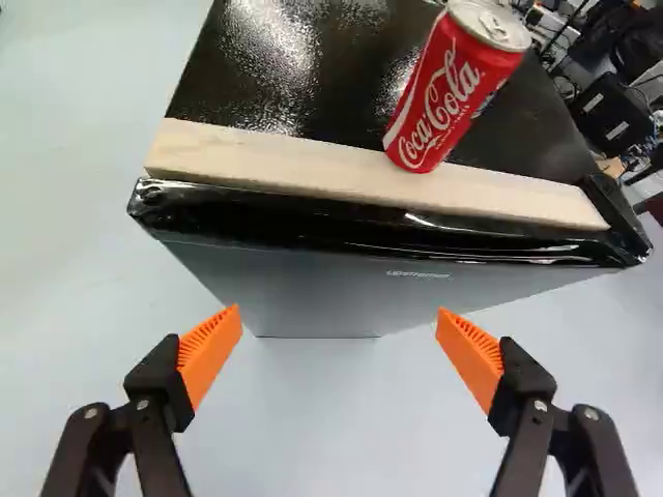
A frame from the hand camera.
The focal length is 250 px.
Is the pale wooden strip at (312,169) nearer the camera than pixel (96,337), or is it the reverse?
pale wooden strip at (312,169)
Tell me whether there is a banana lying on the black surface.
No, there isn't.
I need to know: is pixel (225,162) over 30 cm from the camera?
Nope
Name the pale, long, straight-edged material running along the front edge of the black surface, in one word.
Wood
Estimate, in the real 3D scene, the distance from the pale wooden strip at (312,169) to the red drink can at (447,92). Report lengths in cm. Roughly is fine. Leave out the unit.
11
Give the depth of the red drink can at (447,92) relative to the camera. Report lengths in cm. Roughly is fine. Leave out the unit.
16
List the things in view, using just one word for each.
can, wood, gripper, box, floor
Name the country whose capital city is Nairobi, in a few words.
Kenya
